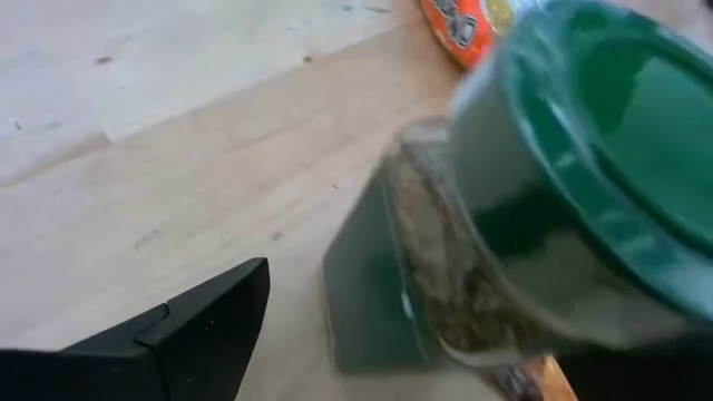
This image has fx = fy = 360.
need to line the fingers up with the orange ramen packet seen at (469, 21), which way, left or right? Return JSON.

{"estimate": "right"}

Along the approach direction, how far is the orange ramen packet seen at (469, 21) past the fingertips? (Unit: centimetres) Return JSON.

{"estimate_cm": 9.8}

